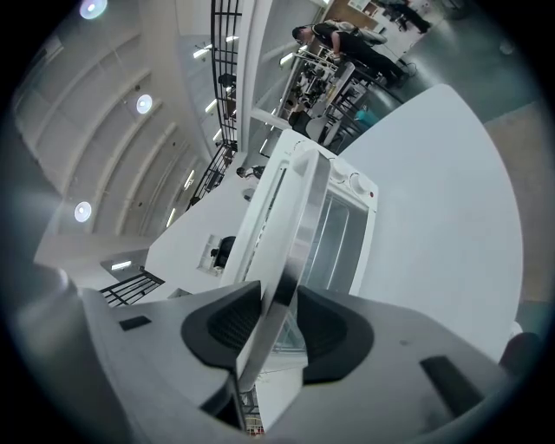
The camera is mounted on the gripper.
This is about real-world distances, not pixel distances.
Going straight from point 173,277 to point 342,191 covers 16.3 feet.
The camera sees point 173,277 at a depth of 10.7 feet.
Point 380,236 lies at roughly 0.8 feet from the camera.
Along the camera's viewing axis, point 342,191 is 0.8 feet out.
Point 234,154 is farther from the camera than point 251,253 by 18.5 feet.
